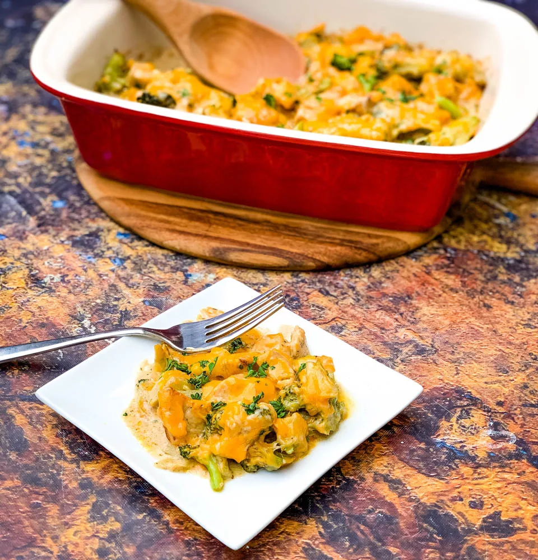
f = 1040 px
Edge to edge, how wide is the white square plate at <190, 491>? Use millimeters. approximately 152 mm
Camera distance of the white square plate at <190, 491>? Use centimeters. approximately 56.5 cm
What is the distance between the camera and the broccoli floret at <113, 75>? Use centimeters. approximately 83.9 cm
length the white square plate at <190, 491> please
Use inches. approximately 8.6 in
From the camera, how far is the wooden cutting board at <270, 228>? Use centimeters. approximately 75.7 cm
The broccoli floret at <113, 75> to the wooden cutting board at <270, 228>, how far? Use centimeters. approximately 19.8 cm
